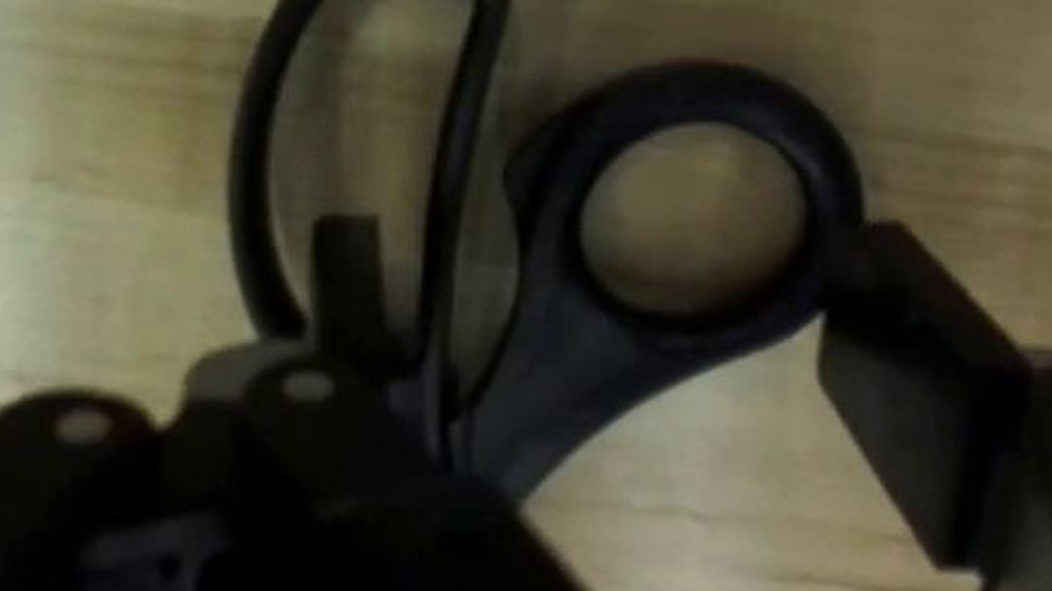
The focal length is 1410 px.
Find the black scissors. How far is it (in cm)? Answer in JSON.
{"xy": [592, 353], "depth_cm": 17.9}
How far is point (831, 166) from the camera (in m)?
0.173
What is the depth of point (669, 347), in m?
0.179
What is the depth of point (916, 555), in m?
0.186
